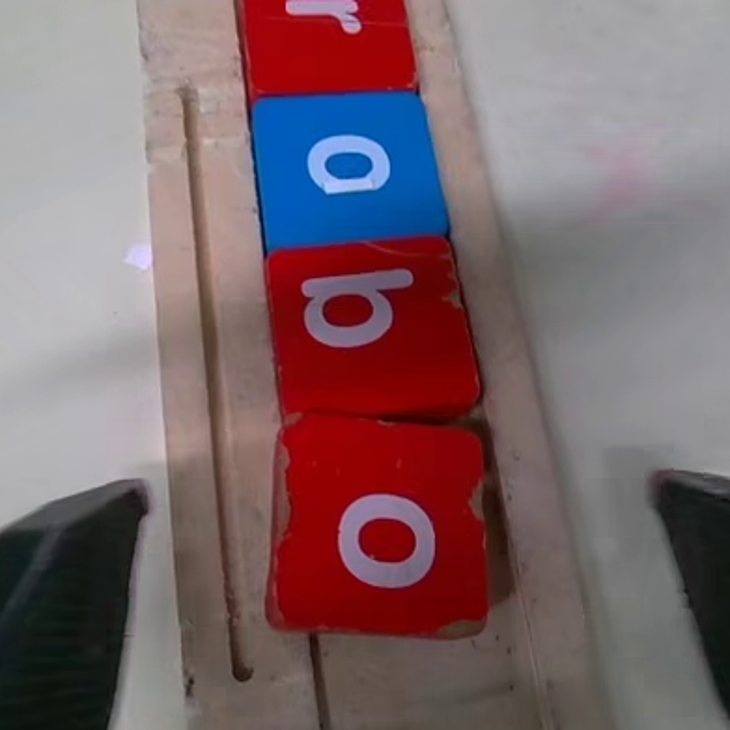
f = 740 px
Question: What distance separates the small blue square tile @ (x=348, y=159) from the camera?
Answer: 13.3cm.

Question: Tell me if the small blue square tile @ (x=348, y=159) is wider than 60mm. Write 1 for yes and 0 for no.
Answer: 0

